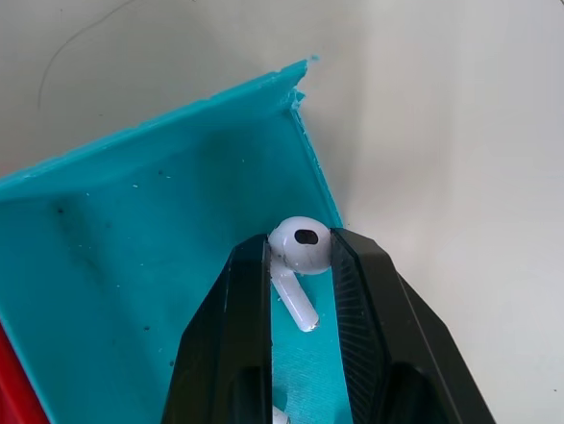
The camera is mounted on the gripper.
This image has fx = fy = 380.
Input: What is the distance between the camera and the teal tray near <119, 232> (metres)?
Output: 0.120 metres or so.
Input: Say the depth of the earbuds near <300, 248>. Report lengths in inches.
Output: It's roughly 3.9 inches from the lens.
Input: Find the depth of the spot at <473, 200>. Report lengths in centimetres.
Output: Estimated at 13.7 centimetres.
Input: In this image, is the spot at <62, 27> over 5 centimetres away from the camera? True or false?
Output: true
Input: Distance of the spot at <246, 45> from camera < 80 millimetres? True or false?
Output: false
